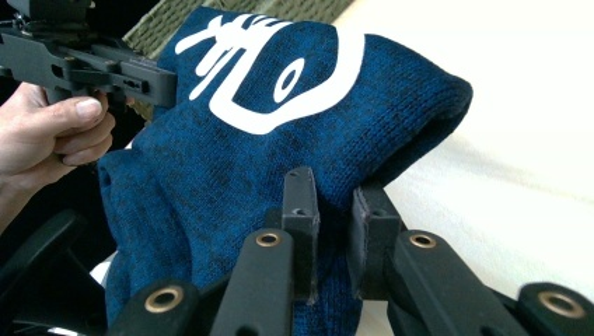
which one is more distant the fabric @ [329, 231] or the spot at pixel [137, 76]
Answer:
spot at pixel [137, 76]
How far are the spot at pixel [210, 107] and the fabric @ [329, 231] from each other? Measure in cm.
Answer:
10.6
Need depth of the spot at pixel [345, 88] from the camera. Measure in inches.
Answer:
3.8
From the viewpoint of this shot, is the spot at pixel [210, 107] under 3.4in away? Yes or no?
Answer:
no
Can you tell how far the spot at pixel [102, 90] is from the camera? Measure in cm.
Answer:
21.4
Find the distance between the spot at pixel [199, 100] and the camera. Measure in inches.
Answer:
7.0
